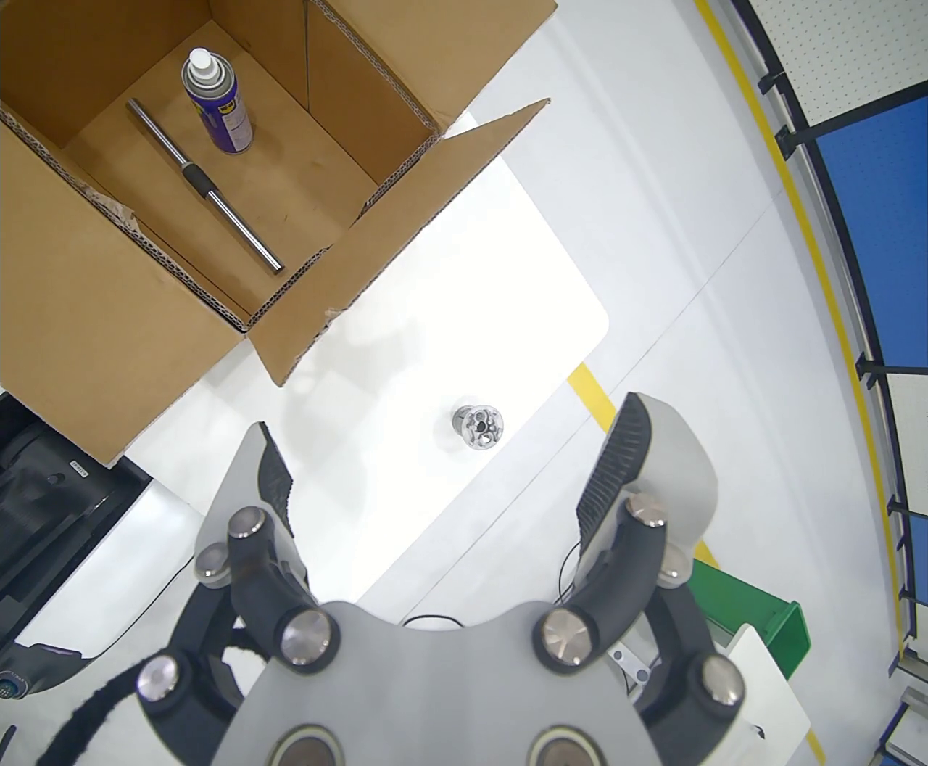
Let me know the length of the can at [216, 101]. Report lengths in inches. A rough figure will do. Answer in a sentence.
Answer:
From one end to the other, the can at [216, 101] is roughly 4 in.
